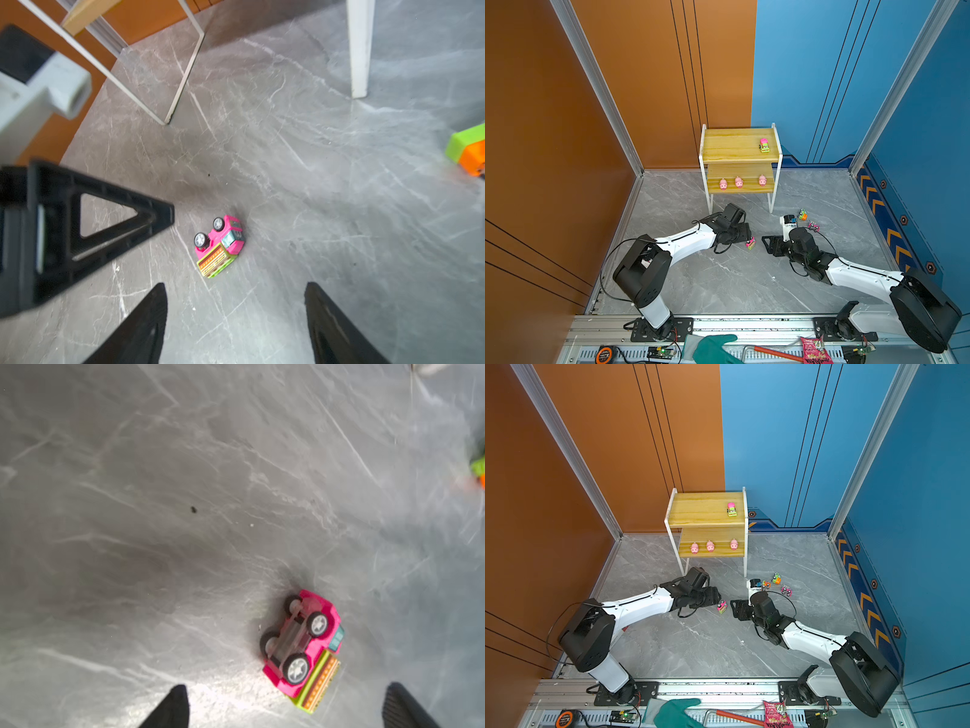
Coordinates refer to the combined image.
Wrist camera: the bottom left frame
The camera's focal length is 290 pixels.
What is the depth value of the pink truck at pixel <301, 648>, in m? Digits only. 0.140
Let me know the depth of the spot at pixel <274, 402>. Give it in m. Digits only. 0.155
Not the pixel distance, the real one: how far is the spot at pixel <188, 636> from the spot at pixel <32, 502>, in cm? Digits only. 8.3
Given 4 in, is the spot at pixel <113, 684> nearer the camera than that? No
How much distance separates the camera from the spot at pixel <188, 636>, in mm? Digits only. 151
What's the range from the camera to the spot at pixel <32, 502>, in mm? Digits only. 130
